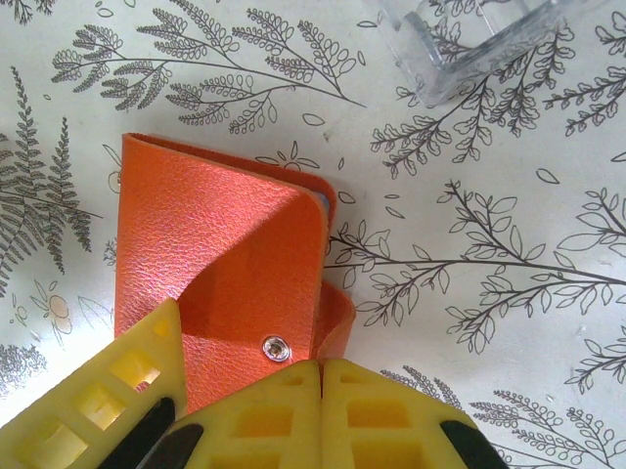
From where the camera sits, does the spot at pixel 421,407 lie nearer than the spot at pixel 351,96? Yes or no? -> yes
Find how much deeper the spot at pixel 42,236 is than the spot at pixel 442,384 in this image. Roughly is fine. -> roughly 4 cm
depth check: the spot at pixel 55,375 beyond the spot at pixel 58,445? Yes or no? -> yes
